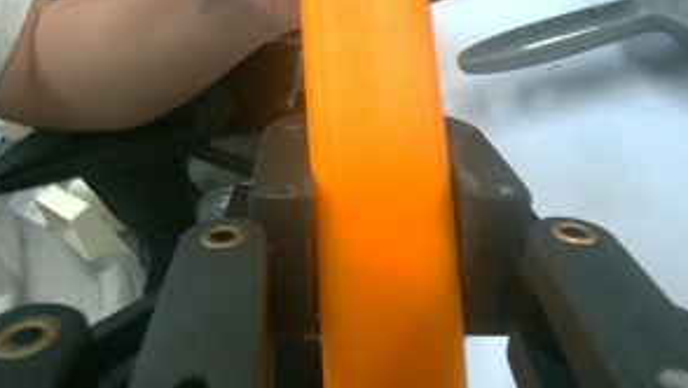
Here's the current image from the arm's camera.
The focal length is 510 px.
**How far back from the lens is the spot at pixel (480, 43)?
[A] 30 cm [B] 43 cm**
A

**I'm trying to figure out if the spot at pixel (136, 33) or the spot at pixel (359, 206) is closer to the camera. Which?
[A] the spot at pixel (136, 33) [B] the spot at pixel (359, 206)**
B

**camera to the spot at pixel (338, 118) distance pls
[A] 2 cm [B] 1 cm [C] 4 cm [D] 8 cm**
D

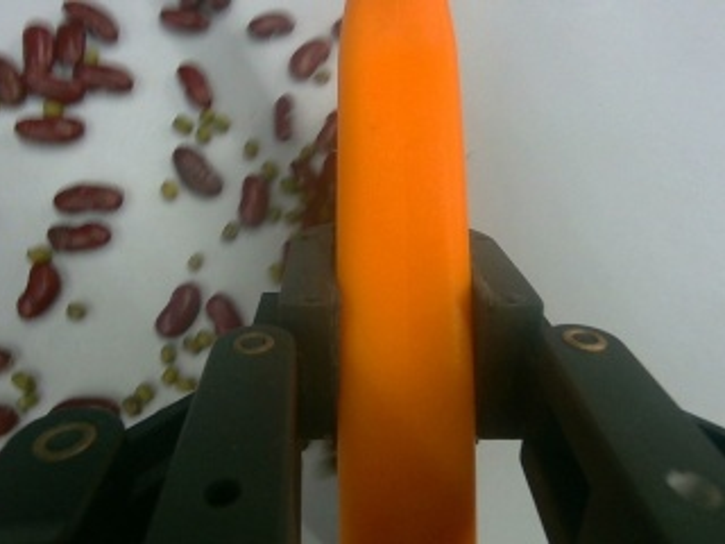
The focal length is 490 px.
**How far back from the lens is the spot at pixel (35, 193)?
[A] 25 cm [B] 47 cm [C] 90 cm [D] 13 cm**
D

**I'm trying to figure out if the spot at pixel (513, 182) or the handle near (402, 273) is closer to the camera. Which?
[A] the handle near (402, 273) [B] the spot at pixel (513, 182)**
A

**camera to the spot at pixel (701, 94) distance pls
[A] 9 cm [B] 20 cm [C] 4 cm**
B

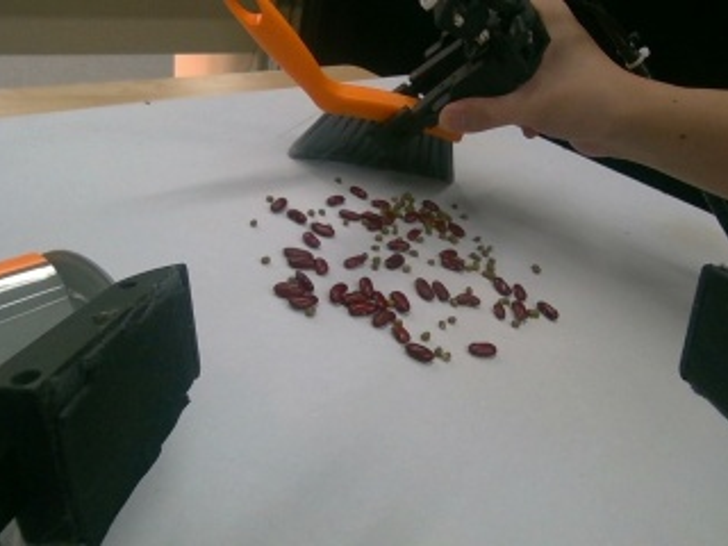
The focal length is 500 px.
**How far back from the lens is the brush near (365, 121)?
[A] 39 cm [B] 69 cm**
A

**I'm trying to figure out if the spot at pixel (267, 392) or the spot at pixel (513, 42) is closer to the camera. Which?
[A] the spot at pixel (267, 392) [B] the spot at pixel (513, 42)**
A

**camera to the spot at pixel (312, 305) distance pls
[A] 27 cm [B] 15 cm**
A

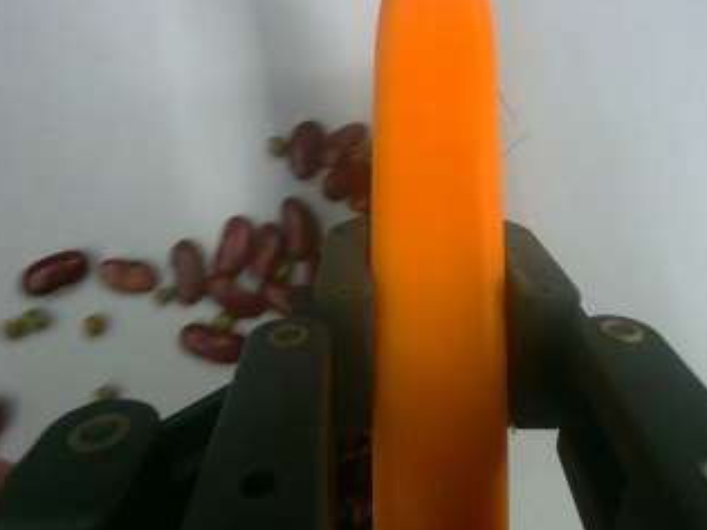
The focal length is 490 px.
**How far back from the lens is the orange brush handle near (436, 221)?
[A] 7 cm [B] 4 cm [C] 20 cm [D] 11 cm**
A

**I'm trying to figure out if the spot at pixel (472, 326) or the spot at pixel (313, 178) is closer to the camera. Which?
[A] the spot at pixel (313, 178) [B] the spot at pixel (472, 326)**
B

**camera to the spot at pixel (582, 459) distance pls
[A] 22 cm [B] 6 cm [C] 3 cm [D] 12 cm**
B

